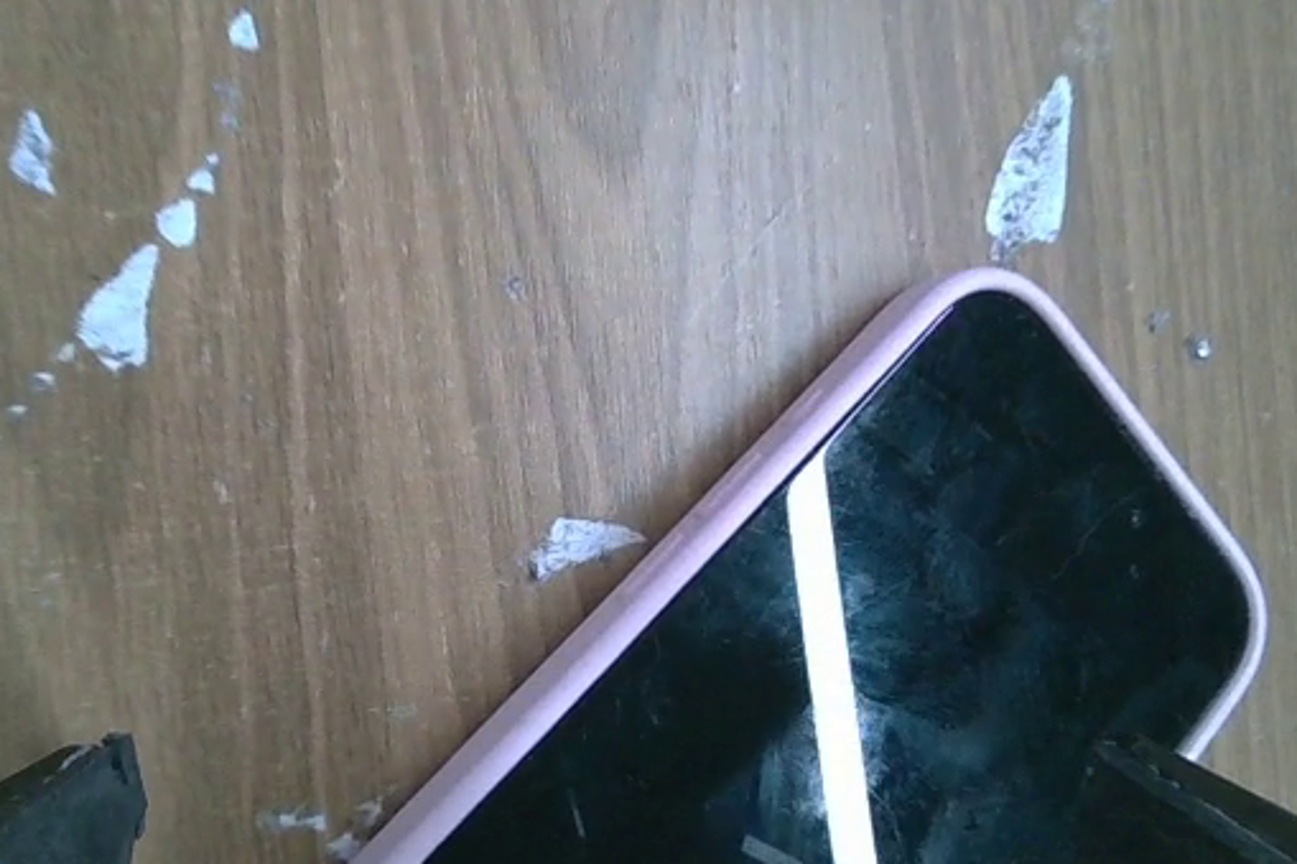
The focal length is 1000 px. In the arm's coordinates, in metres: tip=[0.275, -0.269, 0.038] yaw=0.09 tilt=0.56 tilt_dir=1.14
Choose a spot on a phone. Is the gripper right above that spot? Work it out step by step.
Phone: at (931, 663)
Spot straight below the gripper: (558, 755)
Gap right in the picture ≈ 0.050 m
Gap up in the picture ≈ 0.007 m
Picture right, in the arm's axes = (cos(yaw), sin(yaw)) = (cos(0.09), sin(0.09)) = (0.996, 0.090)
Picture up, in the arm's axes = (-sin(yaw), cos(yaw)) = (-0.090, 0.996)
Move = gap right · picture right + gap up · picture up = 0.050 · (0.996, 0.090) + 0.007 · (-0.090, 0.996) = (0.049, 0.011) m
New position = tip + move = (0.275, -0.269) + (0.049, 0.011) = (0.324, -0.258) m
Length of the move = √(0.049² + 0.011²) = 0.050 m
Lined up (within 0.02 m)? 0.050 ≥ 0.02, so no
